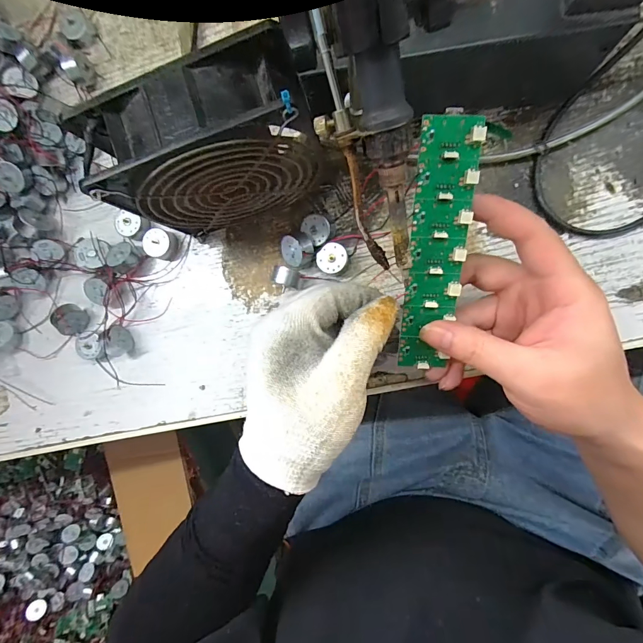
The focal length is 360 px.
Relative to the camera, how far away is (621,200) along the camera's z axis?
9.85 inches

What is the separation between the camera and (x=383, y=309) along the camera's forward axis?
199mm

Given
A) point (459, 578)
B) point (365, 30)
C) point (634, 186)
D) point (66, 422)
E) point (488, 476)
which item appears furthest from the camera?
point (488, 476)

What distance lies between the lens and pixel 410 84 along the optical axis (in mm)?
265

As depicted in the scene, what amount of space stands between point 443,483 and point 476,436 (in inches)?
2.85

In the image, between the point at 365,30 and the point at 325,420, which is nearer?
the point at 365,30

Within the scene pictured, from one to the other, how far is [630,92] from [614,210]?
8.0 centimetres

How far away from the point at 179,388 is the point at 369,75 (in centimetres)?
26.0

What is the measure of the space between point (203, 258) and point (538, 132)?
26.9cm

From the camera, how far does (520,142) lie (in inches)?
10.25

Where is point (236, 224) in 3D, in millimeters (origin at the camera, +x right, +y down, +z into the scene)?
(-69, -79, 292)

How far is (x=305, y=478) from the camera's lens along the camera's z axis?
0.20 meters

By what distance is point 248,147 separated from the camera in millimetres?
187

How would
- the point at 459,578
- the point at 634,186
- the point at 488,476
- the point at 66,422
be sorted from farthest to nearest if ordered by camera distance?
the point at 488,476 → the point at 66,422 → the point at 459,578 → the point at 634,186

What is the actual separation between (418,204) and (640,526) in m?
0.27

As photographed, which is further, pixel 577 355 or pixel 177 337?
pixel 177 337

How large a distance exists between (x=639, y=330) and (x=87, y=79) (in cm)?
46.4

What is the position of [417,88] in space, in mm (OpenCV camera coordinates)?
(71, -171, 266)

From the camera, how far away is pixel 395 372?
27.6cm

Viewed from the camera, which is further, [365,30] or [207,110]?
[207,110]

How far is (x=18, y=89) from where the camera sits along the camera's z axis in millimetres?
295

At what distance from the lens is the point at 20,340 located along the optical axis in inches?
12.52

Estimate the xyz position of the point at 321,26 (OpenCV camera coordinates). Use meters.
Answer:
(0.000, -0.118, 0.145)
